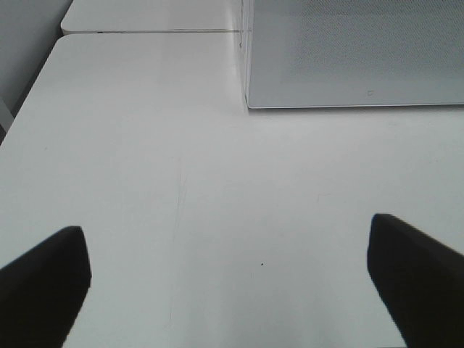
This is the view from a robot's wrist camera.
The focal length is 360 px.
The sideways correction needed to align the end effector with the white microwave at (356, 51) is 7 inches to the right.
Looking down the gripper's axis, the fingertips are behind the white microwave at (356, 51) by 15 inches.
